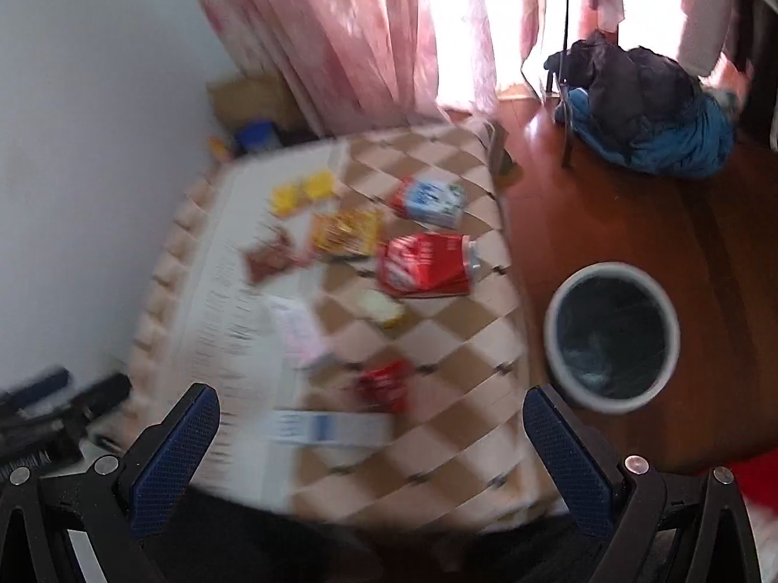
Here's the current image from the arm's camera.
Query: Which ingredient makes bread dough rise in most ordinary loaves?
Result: Yeast
Query: What's the end-to-end length of the item near x=429, y=202?
Result: At its longest, the item near x=429, y=202 measures roughly 9.1 centimeters.
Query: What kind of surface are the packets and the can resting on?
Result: They are on a table covered with a brown and cream diamond-patterned cloth or sheet, with a pale section on the left.
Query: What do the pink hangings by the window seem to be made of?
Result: Thin fabric
Query: Edge to edge, how wide is the item near x=429, y=202?
Result: The breadth of the item near x=429, y=202 is about 6.3 centimeters.
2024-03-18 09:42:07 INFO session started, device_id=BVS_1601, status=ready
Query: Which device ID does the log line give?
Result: The device ID in the log line is BVS_1601.
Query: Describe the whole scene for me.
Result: A camera looks down into a room past dark gripper jaws at a table with a checked cover, on which a red can, some colourful packets and a few small boxes are spread out. To the right, a round bin with a pale rim stands on a reddish-brown floor, with a pile of dark and blue fabric behind it. Pink curtains hang in front of a bright window at the back, and much of the picture is blurry.
